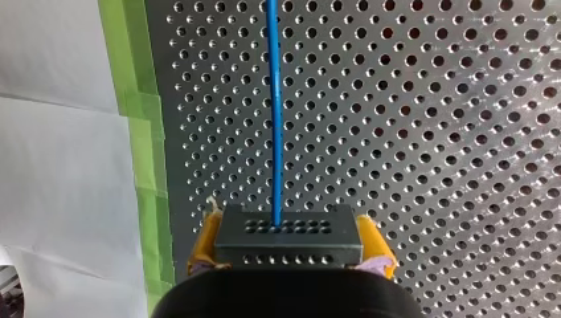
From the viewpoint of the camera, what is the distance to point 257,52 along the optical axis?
34.7 centimetres

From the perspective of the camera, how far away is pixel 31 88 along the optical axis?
1.460 feet

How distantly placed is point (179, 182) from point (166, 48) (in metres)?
0.14

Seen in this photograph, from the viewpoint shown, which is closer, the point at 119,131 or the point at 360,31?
the point at 360,31

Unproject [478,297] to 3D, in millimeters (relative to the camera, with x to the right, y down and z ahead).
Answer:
(185, 120, 378)

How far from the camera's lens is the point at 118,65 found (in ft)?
1.29

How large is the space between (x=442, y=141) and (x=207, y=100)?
8.51 inches

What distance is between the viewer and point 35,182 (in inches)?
20.15

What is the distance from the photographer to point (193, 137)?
0.40 metres

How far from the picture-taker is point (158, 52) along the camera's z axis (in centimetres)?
37.6

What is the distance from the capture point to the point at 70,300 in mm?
587

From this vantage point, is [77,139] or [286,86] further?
[77,139]

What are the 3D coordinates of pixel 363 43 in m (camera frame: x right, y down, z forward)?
(0.065, -0.102, 0.320)

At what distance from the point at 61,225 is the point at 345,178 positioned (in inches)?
15.54

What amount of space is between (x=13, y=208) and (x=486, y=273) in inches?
23.27

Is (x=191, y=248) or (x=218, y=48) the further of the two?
(x=191, y=248)

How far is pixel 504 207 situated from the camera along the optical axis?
33.8 cm
